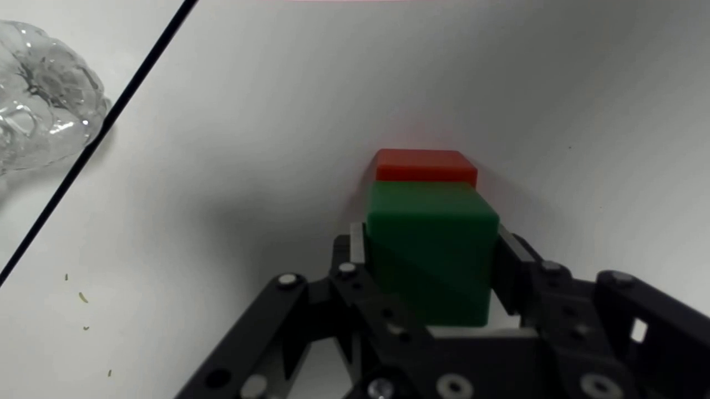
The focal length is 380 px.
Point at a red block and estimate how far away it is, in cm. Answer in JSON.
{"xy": [405, 165], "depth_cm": 19.5}
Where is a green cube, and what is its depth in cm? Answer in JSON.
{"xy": [432, 220], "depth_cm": 14.5}
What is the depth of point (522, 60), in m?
0.21
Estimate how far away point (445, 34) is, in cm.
21.2
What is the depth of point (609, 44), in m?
0.21
